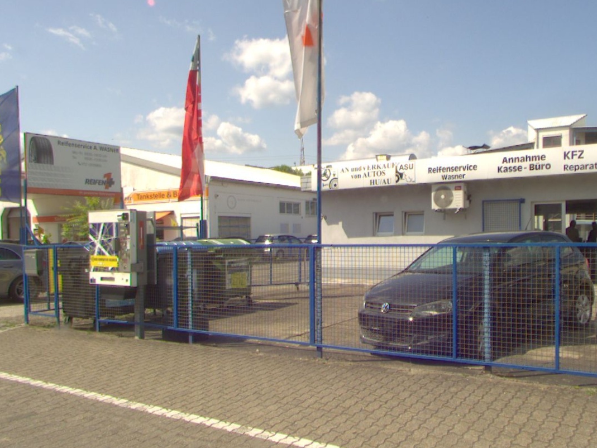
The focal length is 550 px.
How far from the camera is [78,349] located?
722 centimetres

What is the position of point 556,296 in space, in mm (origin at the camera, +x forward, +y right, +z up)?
(4730, 2314, -624)

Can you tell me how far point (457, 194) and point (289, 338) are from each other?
7942 mm

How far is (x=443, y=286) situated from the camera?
5.45m

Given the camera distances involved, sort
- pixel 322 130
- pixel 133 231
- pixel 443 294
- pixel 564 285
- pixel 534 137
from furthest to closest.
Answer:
pixel 534 137 → pixel 133 231 → pixel 322 130 → pixel 443 294 → pixel 564 285

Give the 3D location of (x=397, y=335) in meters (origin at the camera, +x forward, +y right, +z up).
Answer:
(6.22, 1.15, -1.23)

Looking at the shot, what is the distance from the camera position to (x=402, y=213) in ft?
52.0

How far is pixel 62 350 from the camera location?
7235 millimetres

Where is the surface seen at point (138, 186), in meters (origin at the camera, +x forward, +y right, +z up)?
(33.97, -9.55, 2.11)

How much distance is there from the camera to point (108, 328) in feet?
31.6

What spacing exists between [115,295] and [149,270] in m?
0.57

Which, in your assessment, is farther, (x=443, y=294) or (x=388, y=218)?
(x=388, y=218)

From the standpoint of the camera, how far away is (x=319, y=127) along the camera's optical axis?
6296 mm

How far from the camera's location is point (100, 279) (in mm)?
8077

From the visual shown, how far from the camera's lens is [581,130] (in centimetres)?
7021

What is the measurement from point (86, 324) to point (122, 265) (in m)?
2.94

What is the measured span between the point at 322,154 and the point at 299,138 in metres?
1.02

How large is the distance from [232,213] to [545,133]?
56006mm

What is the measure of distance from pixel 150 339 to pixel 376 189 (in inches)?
379

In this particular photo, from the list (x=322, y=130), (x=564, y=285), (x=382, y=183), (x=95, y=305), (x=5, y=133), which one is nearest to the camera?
(x=564, y=285)

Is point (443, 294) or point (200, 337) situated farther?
point (200, 337)

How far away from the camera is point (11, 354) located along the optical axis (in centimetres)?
716

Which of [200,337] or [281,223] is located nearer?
[200,337]
